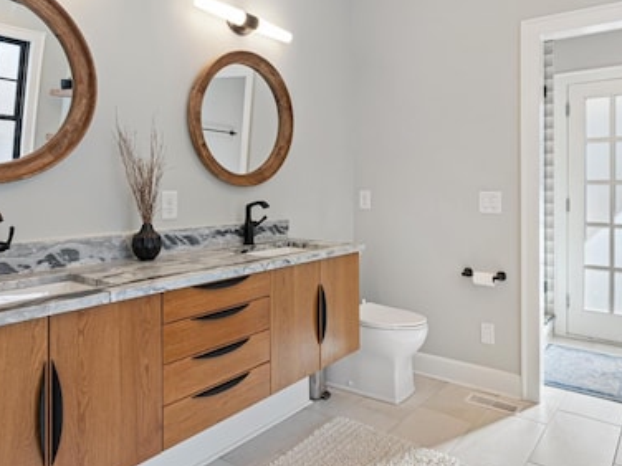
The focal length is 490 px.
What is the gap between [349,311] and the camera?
2556mm

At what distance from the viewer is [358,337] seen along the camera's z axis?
8.66 feet

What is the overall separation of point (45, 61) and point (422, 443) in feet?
7.46

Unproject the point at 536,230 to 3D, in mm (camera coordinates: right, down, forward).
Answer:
(1254, -20, 2680)

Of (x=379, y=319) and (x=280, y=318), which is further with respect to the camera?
(x=379, y=319)

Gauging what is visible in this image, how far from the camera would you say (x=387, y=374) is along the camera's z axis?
2.80m

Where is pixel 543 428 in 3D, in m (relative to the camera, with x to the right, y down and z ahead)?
(1.16, 0.96, 2.48)

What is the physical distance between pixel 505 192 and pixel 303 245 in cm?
121

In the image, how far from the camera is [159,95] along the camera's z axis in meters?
2.14

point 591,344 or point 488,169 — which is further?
point 591,344

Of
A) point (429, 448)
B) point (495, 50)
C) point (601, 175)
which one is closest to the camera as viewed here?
point (429, 448)

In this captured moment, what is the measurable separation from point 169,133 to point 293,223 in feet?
3.23

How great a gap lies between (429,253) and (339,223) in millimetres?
621

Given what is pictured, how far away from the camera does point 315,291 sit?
2303 millimetres

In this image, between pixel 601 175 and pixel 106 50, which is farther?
pixel 601 175

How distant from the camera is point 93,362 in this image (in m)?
1.44

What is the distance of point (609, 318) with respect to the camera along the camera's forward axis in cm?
369

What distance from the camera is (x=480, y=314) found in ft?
9.66

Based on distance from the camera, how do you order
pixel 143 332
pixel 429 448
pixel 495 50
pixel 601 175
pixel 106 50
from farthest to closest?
pixel 601 175 > pixel 495 50 > pixel 429 448 > pixel 106 50 > pixel 143 332

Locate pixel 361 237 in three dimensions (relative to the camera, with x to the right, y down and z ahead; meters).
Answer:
(0.36, 0.02, 3.40)

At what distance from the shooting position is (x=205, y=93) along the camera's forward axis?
2.32 meters

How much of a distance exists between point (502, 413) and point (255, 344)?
149cm

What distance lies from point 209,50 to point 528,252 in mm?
2020
